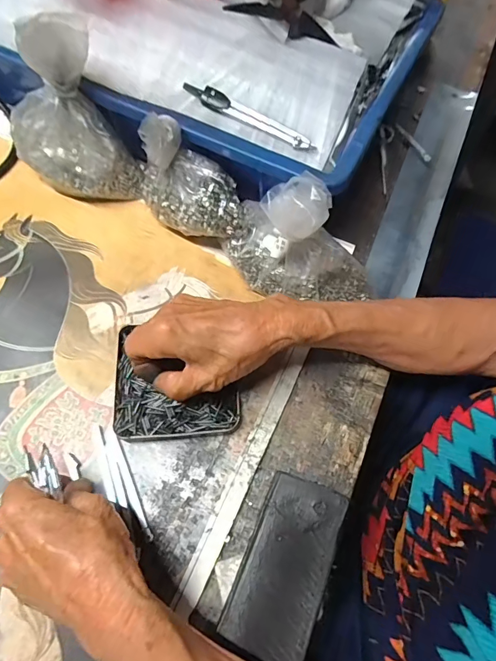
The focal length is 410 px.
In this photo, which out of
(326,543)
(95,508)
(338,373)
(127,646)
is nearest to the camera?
(127,646)

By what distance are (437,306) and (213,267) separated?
0.199 meters

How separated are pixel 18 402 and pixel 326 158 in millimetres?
316

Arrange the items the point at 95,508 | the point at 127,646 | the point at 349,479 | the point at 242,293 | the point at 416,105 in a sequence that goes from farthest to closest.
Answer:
the point at 416,105 > the point at 242,293 > the point at 349,479 > the point at 95,508 > the point at 127,646

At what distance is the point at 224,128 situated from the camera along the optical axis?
14.03 inches

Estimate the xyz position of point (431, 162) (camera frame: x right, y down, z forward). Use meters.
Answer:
(0.193, -0.172, 0.428)

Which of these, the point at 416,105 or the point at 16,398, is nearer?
the point at 16,398

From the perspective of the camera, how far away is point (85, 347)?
356mm

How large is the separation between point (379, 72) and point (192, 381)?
0.349 meters

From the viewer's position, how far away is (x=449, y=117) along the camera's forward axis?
0.469 m

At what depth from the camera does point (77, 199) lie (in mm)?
424

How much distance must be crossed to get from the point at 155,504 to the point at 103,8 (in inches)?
16.29

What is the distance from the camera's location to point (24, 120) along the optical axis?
15.43 inches

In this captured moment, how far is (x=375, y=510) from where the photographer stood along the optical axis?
1.175ft

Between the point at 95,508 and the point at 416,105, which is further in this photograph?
the point at 416,105

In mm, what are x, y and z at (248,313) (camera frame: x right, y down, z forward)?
(2, -10, 276)

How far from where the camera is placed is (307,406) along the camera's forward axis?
32.6cm

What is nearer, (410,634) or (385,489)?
(410,634)

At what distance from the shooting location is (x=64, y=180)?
1.331ft

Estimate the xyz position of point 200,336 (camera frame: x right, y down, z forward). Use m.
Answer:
(-0.030, 0.006, 0.272)

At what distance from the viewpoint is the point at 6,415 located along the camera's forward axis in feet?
1.092

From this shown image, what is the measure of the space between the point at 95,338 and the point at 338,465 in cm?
22.8

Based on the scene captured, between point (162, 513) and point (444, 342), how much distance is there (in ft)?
0.812
